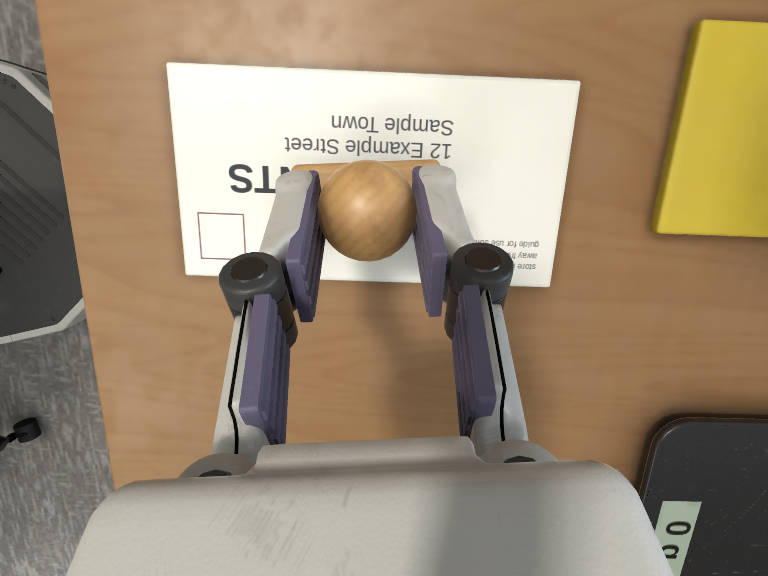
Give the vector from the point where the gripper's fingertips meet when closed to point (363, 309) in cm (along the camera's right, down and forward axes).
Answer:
(-0.7, 3.2, 10.8)

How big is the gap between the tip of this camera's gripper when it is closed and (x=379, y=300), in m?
0.110

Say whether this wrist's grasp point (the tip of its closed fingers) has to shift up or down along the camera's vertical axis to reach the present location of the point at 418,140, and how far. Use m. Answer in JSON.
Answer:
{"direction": "up", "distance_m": 0.054}

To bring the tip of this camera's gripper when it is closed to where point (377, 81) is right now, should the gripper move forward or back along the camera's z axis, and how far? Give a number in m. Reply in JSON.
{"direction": "forward", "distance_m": 0.072}

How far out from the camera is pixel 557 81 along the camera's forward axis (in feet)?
0.683

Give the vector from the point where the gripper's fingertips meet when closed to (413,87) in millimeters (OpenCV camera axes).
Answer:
(19, -78, 73)

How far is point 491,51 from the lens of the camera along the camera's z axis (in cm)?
20.8

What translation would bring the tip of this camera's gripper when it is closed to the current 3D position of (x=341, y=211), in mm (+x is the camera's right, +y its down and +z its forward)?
(-7, -3, -11)

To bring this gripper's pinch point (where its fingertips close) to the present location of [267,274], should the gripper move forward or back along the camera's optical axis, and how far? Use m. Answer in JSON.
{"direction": "back", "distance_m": 0.034}

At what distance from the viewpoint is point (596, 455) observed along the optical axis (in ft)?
0.894

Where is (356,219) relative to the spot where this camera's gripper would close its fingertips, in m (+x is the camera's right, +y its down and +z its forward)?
(-0.003, 0.000, -0.013)

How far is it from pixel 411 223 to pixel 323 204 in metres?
0.027

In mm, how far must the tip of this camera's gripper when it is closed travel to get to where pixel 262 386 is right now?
68

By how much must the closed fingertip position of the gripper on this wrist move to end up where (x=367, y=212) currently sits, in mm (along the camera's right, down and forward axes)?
(0, -2, -14)

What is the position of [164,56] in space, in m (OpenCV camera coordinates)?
(-0.105, -0.111, 0.206)

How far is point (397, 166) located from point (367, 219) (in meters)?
0.064

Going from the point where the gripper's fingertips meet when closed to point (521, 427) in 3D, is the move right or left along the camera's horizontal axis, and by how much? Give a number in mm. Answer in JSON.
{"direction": "right", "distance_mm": 31}

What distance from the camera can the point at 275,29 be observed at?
0.204 meters

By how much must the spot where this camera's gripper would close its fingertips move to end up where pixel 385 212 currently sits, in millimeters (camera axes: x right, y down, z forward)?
(5, -2, -12)
